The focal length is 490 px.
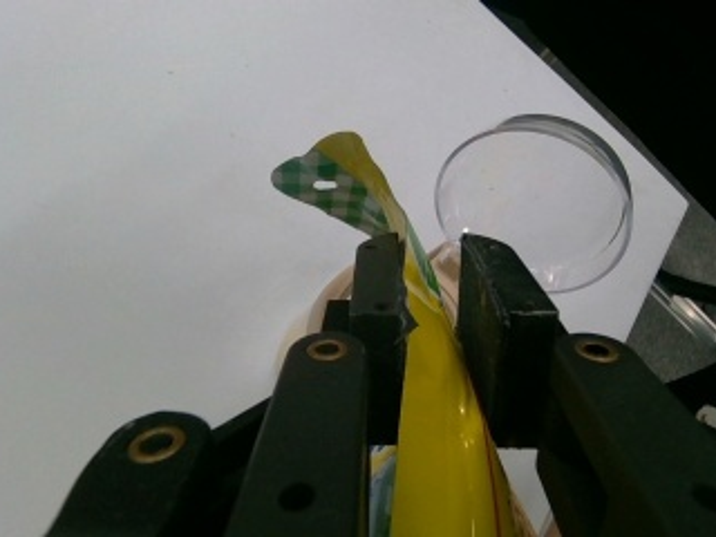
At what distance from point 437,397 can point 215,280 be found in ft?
0.747

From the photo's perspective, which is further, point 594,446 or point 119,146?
point 119,146

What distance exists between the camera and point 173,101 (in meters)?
0.322

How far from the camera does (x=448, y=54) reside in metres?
0.417

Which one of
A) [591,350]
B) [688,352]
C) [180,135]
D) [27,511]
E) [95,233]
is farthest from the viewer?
[688,352]

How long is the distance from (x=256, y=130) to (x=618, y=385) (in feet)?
1.017

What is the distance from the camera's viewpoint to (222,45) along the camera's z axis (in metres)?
0.348

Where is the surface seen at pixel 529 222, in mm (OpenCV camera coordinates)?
(72, -19, 202)

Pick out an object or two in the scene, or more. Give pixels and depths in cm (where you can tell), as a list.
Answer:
- bag (435, 448)
- lid (535, 202): 19.5 cm

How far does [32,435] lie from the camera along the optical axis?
0.241 m

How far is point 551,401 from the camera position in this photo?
0.077 metres

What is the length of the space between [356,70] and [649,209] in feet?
0.962

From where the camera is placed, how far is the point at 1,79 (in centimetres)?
29.3

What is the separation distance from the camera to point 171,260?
0.289 m

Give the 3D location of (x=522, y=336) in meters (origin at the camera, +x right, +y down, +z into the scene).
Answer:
(0.027, 0.011, 0.077)

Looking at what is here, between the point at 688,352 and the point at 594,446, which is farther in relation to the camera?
the point at 688,352

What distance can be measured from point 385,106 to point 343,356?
1.099ft

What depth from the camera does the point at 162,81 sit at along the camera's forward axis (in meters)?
0.324
